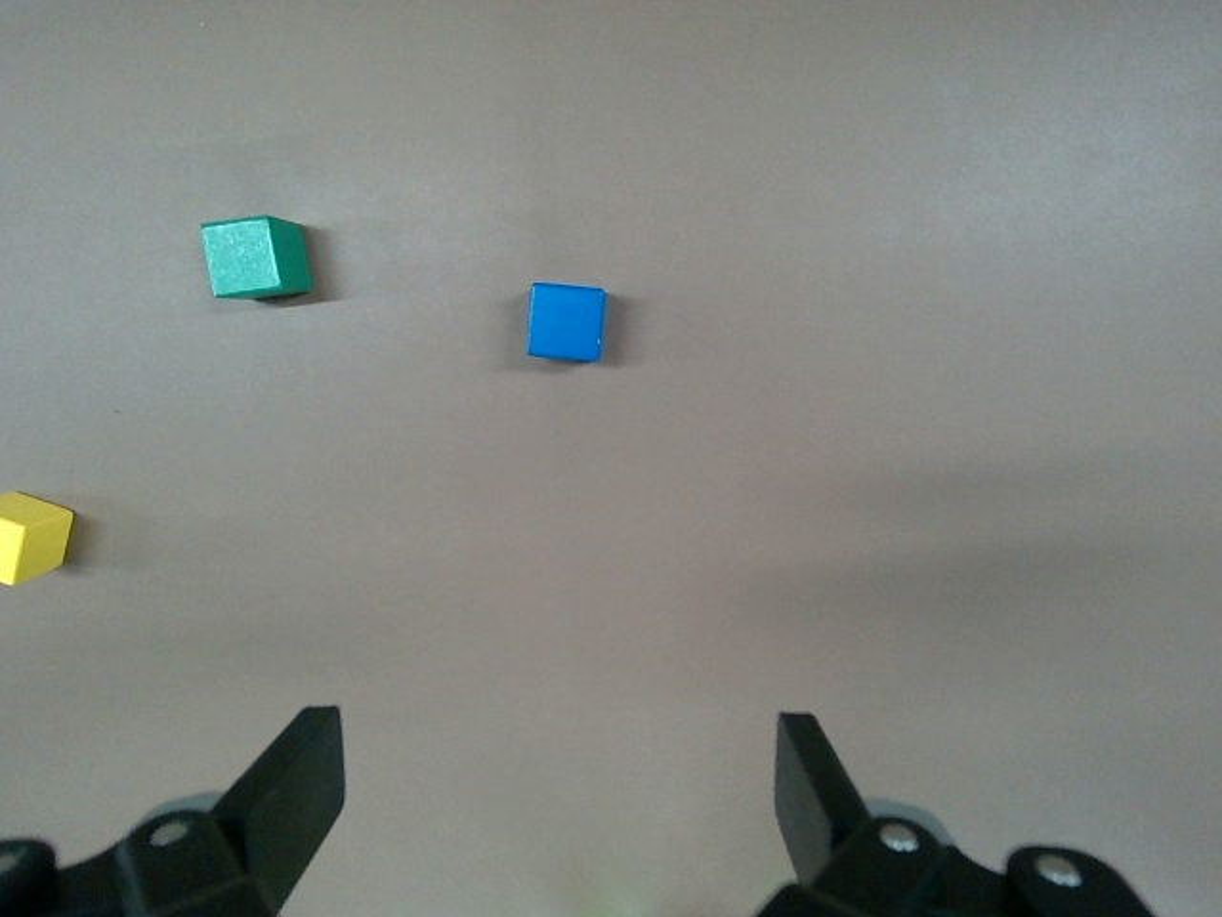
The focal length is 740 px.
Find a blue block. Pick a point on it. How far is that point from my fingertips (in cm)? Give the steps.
Where the fingertips would meet: at (567, 730), depth ~ 16.4 cm
Blue block: at (566, 314), depth ~ 49.5 cm
Ahead = object depth - fingertip depth = 49.5 - 16.4 = 33.1 cm
Right of the fingertips ~ -2.2 cm
Down from the fingertips ~ -15.8 cm
Straight-line distance = sqrt(ahead**2 + right**2 + down**2) = sqrt(33.1**2 + (-2.2)**2 + (-15.8)**2) = 36.7 cm
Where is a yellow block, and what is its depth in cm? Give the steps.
Position in the image: (35, 526)
Edges: (36, 499), (36, 575)
Size in pixels = 575 - 499 = 76 px
Physical size ~ 5.9 cm
Depth = focal length * physical size / size in pixels = 740 * 5.9 / 76 = 57.4 cm
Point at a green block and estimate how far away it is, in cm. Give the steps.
Position in the image: (256, 258)
Edges: (207, 264), (305, 251)
Size in pixels = sqrt((305 - 207)**2 + (264 - 251)**2) = 99 px
Physical size ~ 6.5 cm
Depth = focal length * physical size / size in pixels = 740 * 6.5 / 99 = 48.6 cm
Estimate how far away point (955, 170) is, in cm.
52.5
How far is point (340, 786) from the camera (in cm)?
16.3
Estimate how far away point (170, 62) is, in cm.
52.2
